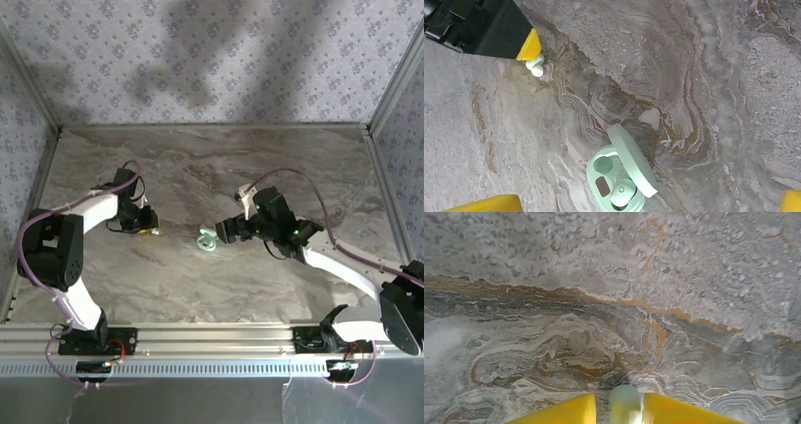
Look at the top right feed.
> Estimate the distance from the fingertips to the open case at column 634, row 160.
About 0.095 meters
